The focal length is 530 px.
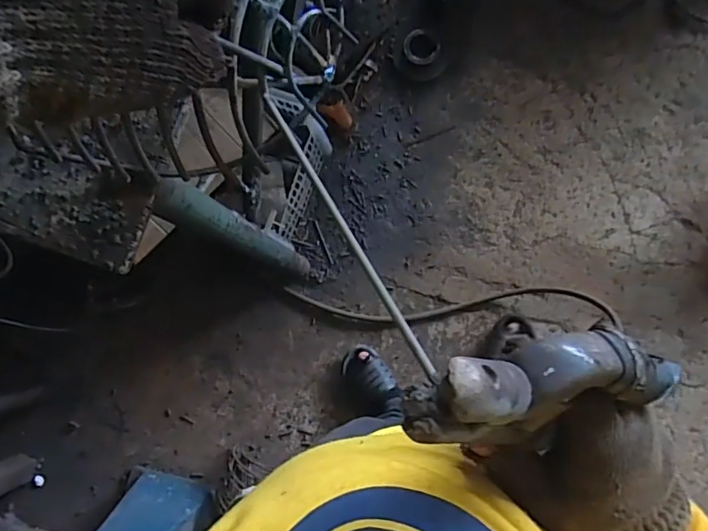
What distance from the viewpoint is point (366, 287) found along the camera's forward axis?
48.86 inches

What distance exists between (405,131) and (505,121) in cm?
23.3

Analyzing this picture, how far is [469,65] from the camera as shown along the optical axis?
126.4cm

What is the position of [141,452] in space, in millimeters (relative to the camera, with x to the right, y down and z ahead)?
(-493, 434, 1235)

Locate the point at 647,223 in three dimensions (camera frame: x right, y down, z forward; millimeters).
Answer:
(655, -94, 1186)

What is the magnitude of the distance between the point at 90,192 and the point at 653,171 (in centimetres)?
120.8

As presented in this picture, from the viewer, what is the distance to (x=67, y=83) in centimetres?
16.3

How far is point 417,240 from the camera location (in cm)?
123.5

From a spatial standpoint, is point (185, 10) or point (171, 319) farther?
point (171, 319)

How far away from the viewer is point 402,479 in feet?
0.927

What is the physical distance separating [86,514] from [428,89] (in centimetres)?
127.8

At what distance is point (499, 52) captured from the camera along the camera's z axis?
126.3cm

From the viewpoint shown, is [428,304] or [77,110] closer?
[77,110]

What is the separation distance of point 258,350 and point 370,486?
3.264ft

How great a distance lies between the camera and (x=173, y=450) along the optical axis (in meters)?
1.235

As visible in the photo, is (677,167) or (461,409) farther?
(677,167)

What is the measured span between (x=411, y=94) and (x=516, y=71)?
256 millimetres

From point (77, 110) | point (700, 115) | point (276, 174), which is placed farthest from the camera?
point (700, 115)

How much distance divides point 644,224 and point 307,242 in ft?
2.501

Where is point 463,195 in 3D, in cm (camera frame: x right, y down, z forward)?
(25.4, -16.4, 123.7)

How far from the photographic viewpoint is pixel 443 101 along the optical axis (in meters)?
1.257

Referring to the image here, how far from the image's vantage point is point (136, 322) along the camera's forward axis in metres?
1.257

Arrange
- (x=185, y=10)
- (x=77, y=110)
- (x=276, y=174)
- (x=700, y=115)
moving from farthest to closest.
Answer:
1. (x=700, y=115)
2. (x=276, y=174)
3. (x=185, y=10)
4. (x=77, y=110)
